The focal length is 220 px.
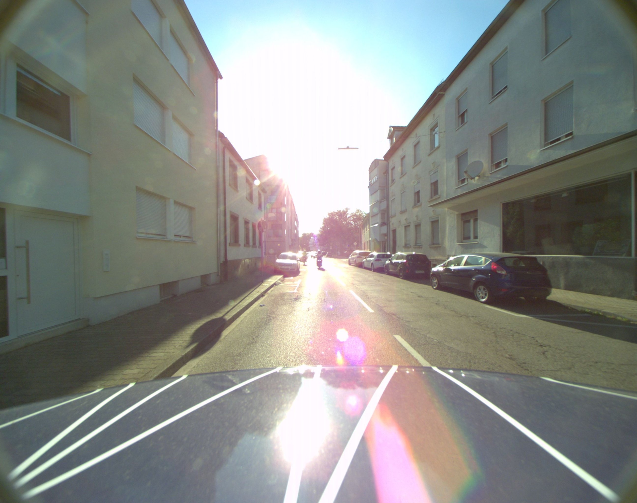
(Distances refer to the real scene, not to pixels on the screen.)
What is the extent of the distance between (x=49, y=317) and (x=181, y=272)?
3647mm

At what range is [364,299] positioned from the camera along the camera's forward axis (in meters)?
8.14

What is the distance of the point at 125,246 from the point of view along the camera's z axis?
207 inches

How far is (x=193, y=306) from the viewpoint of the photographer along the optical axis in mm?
6628

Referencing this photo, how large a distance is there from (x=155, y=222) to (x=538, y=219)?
1566cm

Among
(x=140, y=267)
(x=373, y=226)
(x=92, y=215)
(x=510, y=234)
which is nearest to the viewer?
(x=92, y=215)

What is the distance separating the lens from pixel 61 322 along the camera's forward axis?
4.11 m

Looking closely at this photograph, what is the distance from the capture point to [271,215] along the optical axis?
3710cm

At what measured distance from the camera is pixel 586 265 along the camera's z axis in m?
6.94

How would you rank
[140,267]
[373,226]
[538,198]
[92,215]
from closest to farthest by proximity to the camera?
[92,215] → [140,267] → [538,198] → [373,226]

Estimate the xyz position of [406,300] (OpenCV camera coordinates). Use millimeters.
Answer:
(3150, 1665, 8123)

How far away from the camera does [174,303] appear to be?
6972 mm

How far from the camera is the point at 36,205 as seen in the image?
3.58 metres

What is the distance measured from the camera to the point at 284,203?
37.0m

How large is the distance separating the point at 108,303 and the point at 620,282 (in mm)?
12769

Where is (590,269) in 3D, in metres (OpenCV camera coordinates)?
(8.14, 0.46, 6.71)

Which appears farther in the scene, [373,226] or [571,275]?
[373,226]

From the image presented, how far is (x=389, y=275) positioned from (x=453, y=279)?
6.40m

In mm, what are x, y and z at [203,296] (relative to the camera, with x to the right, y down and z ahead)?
(-4266, 1538, 8186)

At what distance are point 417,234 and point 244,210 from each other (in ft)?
43.2

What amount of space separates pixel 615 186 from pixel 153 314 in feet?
42.7

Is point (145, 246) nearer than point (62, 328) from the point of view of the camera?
No

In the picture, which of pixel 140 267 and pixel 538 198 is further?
pixel 538 198
